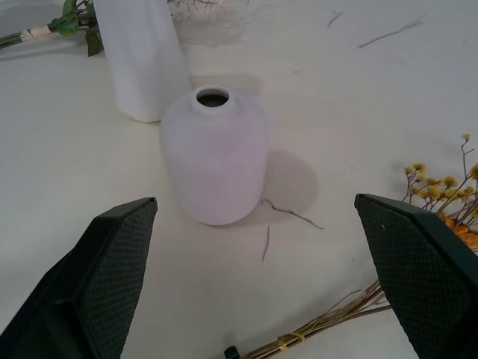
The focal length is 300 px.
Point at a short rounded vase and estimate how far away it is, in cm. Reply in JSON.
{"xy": [214, 129], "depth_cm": 17.5}
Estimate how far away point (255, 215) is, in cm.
24.1
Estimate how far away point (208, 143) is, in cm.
17.8
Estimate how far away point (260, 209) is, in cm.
24.4
